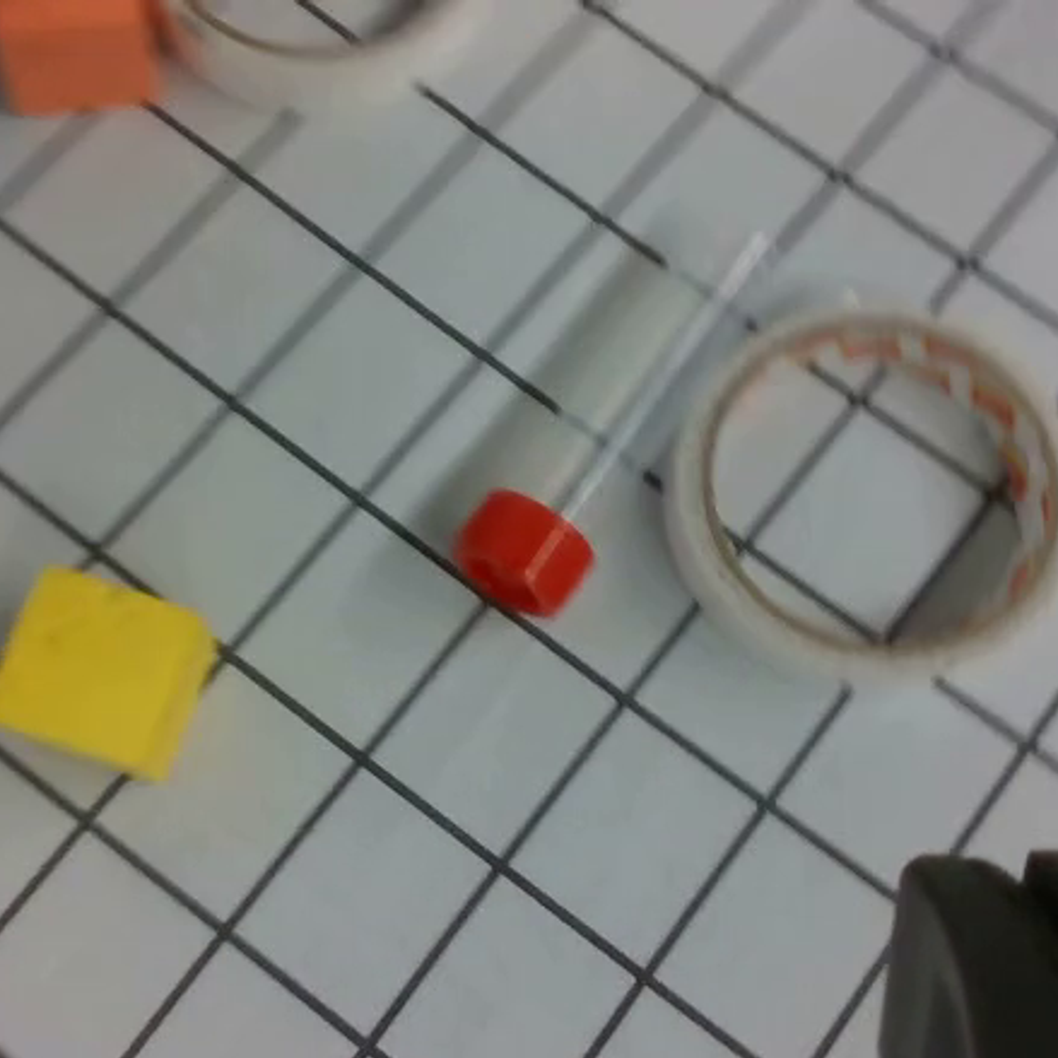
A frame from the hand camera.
> If sunlight bounced off a mirror at the orange block @ (59,54) and landed on the tape roll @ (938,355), which way in the frame would the reflected light travel, left or right?
A. right B. left
A. right
> Which would you need a bigger bag to carry, the tape roll or the yellow cube @ (102,668)?
A. the tape roll B. the yellow cube
A. the tape roll
> For a product photo, which of the yellow cube @ (102,668) or the tape roll would need the bigger light tent?
A. the yellow cube B. the tape roll
B. the tape roll
> Suppose the orange block @ (59,54) is pushed on its left side, camera view. Does it slide toward the red cap @ (521,553)?
A. yes B. no
A. yes
> Working up from the photo's lower edge, would the yellow cube @ (102,668) be met sooner than the tape roll?
A. no B. yes
B. yes
> If the arm picks up the red cap @ (521,553) and sets it down on the yellow cube @ (102,668), is its sideways motion in the image rightward?
A. yes B. no
B. no
